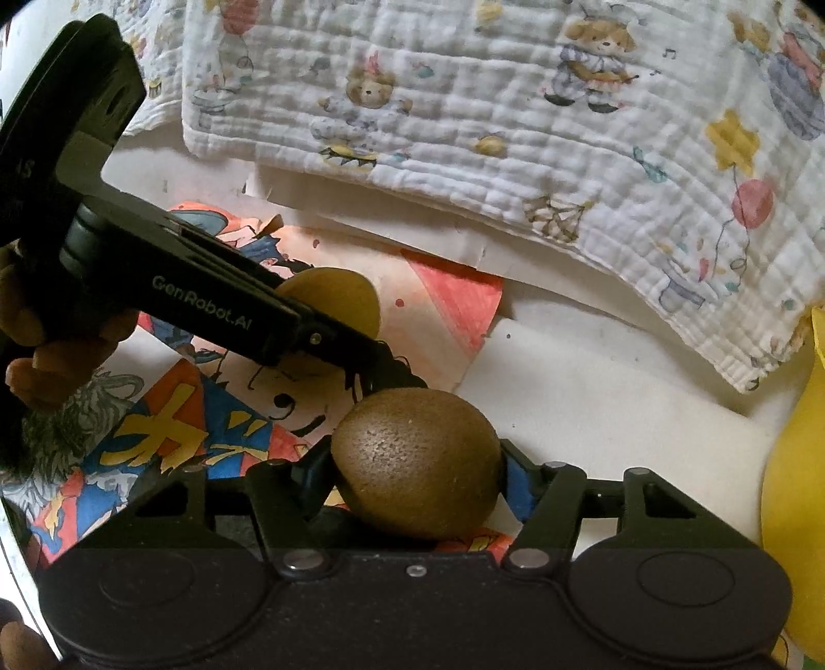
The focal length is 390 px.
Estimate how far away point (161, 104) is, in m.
0.235
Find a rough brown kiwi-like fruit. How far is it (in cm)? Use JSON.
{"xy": [416, 456], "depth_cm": 11.1}
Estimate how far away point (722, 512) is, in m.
0.145
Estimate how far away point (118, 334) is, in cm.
11.6
